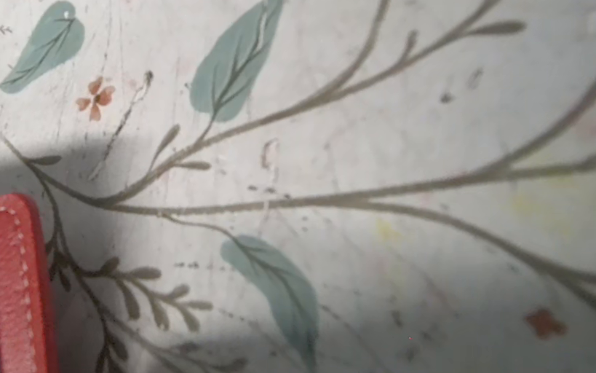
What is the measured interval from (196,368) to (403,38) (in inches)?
2.74

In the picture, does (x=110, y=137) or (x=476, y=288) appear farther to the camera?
(x=110, y=137)

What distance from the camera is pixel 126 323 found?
0.339 feet

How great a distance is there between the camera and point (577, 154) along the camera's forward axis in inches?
3.41

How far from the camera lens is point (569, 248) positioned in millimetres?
85

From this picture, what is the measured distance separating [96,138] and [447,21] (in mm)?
77

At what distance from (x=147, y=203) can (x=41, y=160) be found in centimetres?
3.6

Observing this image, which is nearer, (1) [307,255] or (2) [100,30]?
(1) [307,255]

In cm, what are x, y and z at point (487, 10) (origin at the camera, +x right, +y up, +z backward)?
(3.0, 2.8, -9.2)

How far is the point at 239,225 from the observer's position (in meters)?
0.099

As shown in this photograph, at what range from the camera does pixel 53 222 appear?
113 millimetres

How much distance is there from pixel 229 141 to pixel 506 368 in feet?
0.185

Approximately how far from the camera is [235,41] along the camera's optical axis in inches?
4.14

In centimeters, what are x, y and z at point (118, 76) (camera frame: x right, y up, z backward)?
(-4.4, 2.5, -11.3)

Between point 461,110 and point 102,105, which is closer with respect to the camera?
point 461,110

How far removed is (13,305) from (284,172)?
0.182 ft

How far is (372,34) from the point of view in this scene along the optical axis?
0.319 feet

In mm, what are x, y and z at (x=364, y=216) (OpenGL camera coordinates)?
(10, -4, -94)

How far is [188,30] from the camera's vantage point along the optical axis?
10.9 centimetres

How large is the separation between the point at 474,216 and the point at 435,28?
3.1 centimetres

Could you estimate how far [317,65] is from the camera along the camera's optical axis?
0.099 metres
